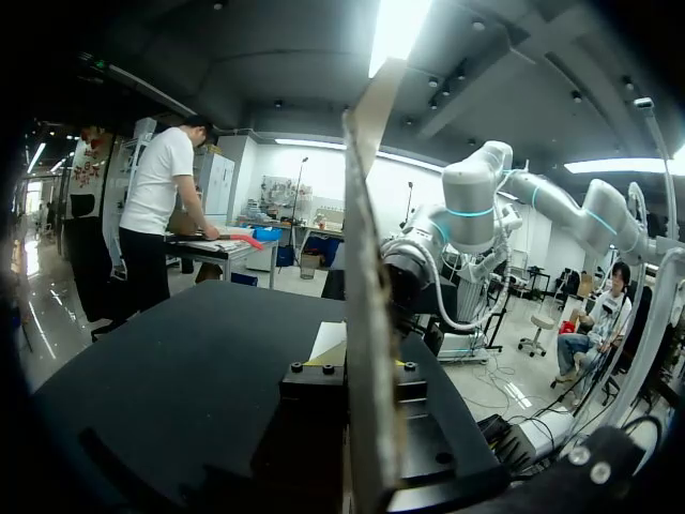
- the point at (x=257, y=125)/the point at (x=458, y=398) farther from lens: The point at (x=257, y=125).
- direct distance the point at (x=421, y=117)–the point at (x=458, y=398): 4.43 meters.
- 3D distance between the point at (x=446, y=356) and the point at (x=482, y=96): 2.98 meters.
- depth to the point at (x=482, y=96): 1.89 meters.
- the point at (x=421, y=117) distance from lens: 3.40 meters.
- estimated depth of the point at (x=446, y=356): 1.54 meters.
